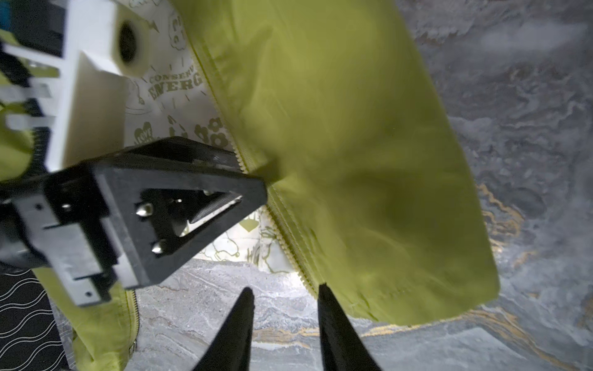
**Question:** Compare the depth of the zipper at (289, 231) and the surface at (432, 25); which is closer to the camera?
**Answer:** surface at (432, 25)

**Question:** Along the viewing direction, how far away is the surface at (436, 98)? In metres, please. Leave out the unit.
**Answer:** 0.110

**Question:** the depth at the surface at (176, 249)? In metres, please. Leave out the unit.
**Answer:** 0.116

**Question:** What's the as-the-crow-flies distance from the surface at (176, 249) to the zipper at (289, 231)? In metres, please. Leave out the unit.
**Answer:** 0.074

**Question:** How far from the camera would you say the surface at (437, 66) is? In metres, please. Leave out the unit.
**Answer:** 0.111

**Question:** Estimate how far from the lens the surface at (452, 111) is. In metres, please. Leave out the unit.
**Answer:** 0.110

**Question:** Camera-to-surface at (440, 234) range? In metres, please. Leave out the unit.
**Answer:** 0.115

**Question:** Where along the depth axis is the surface at (410, 248), counting from the camera? In metres, please. Leave out the unit.
**Answer:** 0.122

